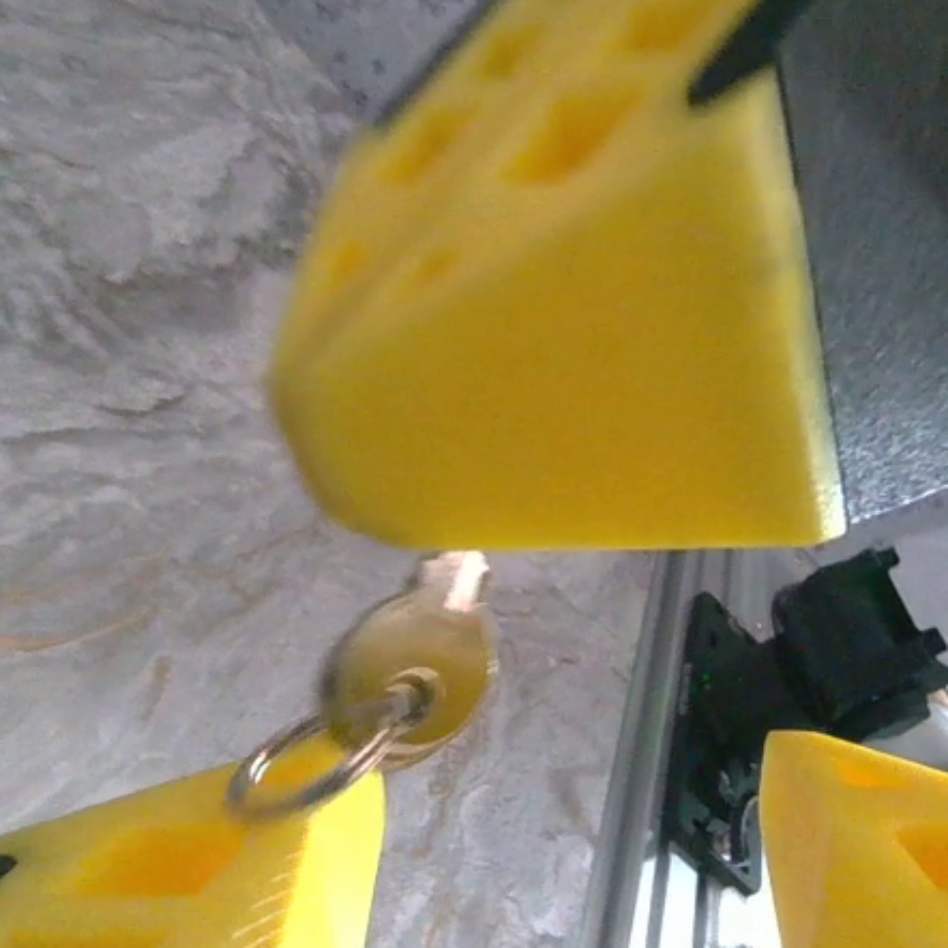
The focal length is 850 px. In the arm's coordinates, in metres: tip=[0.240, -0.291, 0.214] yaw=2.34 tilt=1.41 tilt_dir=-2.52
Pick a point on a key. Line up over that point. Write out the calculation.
Key: pixel (412, 663)
Spot straight below the gripper: below the image
Offset right in the image ≈ -0.028 m
Offset up in the image ≈ -0.006 m, after correcting for the viewing angle (in raw pixels, the point is above the landing spot)
Image right, in the arm's axes = (cos(yaw), sin(yaw)) = (cos(2.34), sin(2.34)) = (-0.696, 0.718)
Image up, in the arm's axes = (-sin(yaw), cos(yaw)) = (-0.718, -0.696)
Move = offset right · image right + offset up · image up = -0.028 · (-0.696, 0.718) + (-0.006) · (-0.718, -0.696) = (0.024, -0.016) m
Goal = tip + move = (0.240, -0.291) + (0.024, -0.016) = (0.264, -0.307) m
Distance to move = √(0.024² + (-0.016)²) = 0.029 m
Lined up before moving (within 0.02 m)? 0.029 ≥ 0.02, so no
